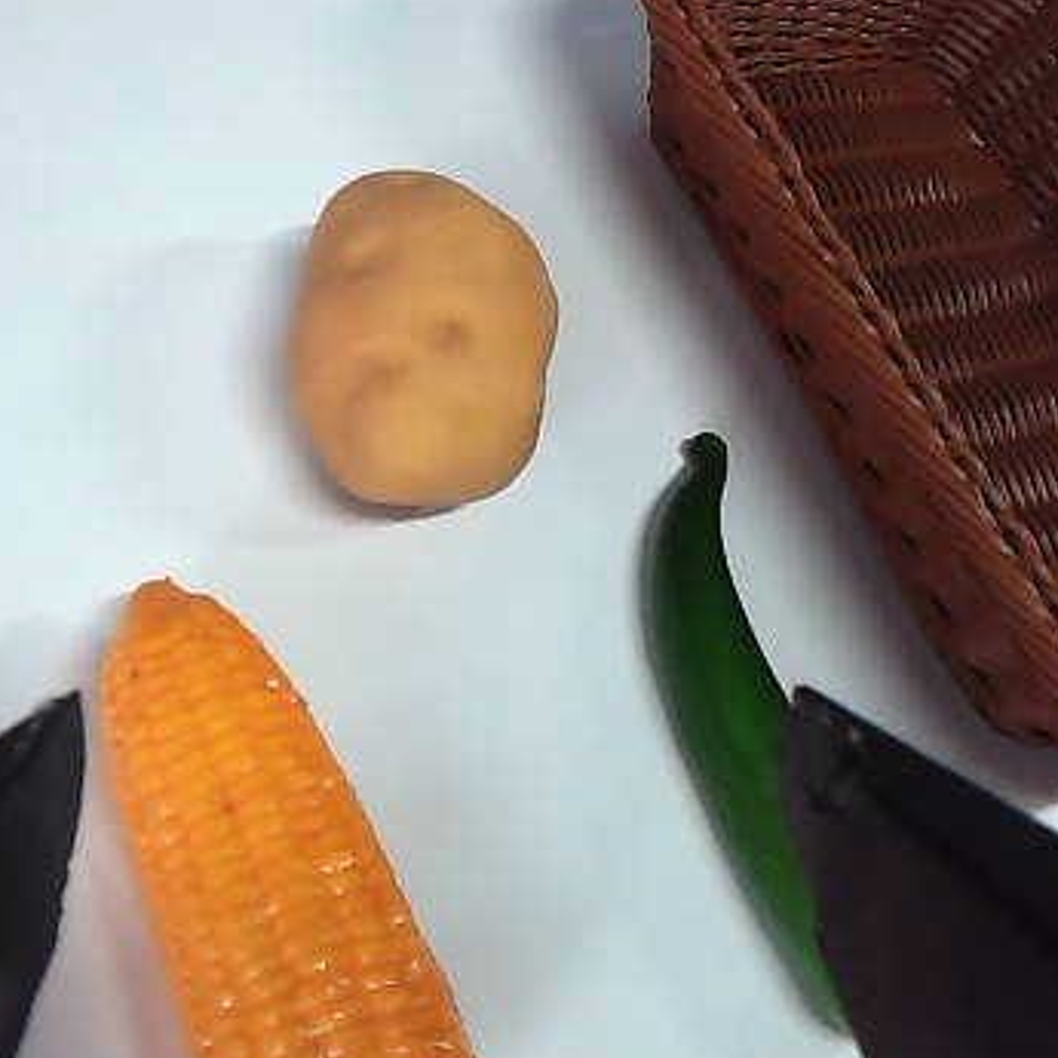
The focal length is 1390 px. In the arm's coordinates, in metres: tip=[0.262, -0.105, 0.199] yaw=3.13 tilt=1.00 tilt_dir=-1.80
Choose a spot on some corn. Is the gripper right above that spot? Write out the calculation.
Corn: at (292, 900)
Going straight down, the gripper lands at: (183, 1046)
Gap right in the picture: about 0.013 m
Gap up in the picture: about 0.021 m
Picture right, in the arm's axes = (cos(yaw), sin(yaw)) = (cos(3.13), sin(3.13)) = (-1.000, 0.012)
Picture up, in the arm's axes = (-sin(yaw), cos(yaw)) = (-0.012, -1.000)
Move = gap right * picture right + gap up * picture up = 0.013 * (-1.000, 0.012) + 0.021 * (-0.012, -1.000) = (-0.013, -0.021) m
Goal = tip + move = (0.262, -0.105) + (-0.013, -0.021) = (0.249, -0.126) m
Length of the move = sqrt((-0.013)^2 + (-0.021)^2) = 0.025 m
Lined up (within 0.02 m)? 0.025 >= 0.02, so no
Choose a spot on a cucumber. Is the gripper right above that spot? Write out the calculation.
Cucumber: at (734, 716)
Going straight down, the gripper lands at: (183, 1046)
Gap right in the picture: about 0.124 m
Gap up in the picture: about 0.084 m
Picture right, in the arm's axes = (cos(yaw), sin(yaw)) = (cos(3.13), sin(3.13)) = (-1.000, 0.012)
Picture up, in the arm's axes = (-sin(yaw), cos(yaw)) = (-0.012, -1.000)
Move = gap right * picture right + gap up * picture up = 0.124 * (-1.000, 0.012) + 0.084 * (-0.012, -1.000) = (-0.125, -0.083) m
Goal = tip + move = (0.262, -0.105) + (-0.125, -0.083) = (0.137, -0.188) m
Length of the move = sqrt((-0.125)^2 + (-0.083)^2) = 0.150 m
Lined up (within 0.02 m)? 0.150 >= 0.02, so no
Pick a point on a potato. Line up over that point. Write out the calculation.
Potato: at (418, 335)
Going straight down, the gripper lands at: (183, 1046)
Gap right in the picture: about 0.032 m
Gap up in the picture: about 0.143 m
Picture right, in the arm's axes = (cos(yaw), sin(yaw)) = (cos(3.13), sin(3.13)) = (-1.000, 0.012)
Picture up, in the arm's axes = (-sin(yaw), cos(yaw)) = (-0.012, -1.000)
Move = gap right * picture right + gap up * picture up = 0.032 * (-1.000, 0.012) + 0.143 * (-0.012, -1.000) = (-0.034, -0.143) m
Goal = tip + move = (0.262, -0.105) + (-0.034, -0.143) = (0.228, -0.248) m
Length of the move = sqrt((-0.034)^2 + (-0.143)^2) = 0.147 m
Already lined up (within 0.02 m)? 0.147 >= 0.02, so no
